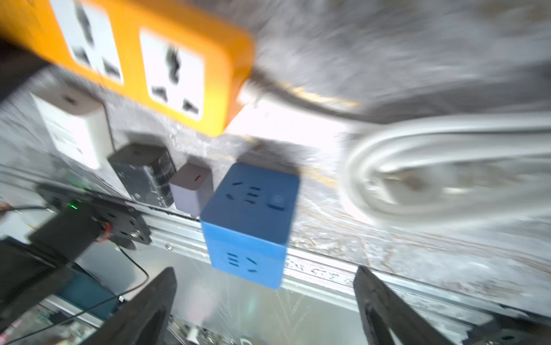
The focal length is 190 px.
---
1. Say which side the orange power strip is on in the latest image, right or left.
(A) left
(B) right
(A) left
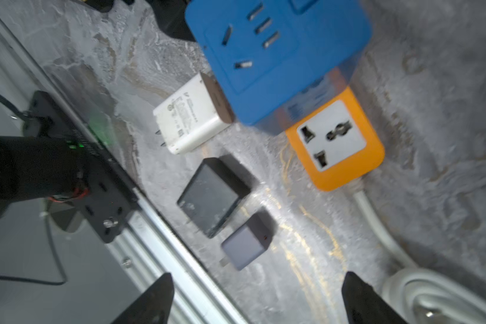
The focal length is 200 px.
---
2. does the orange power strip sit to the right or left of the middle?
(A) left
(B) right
(B) right
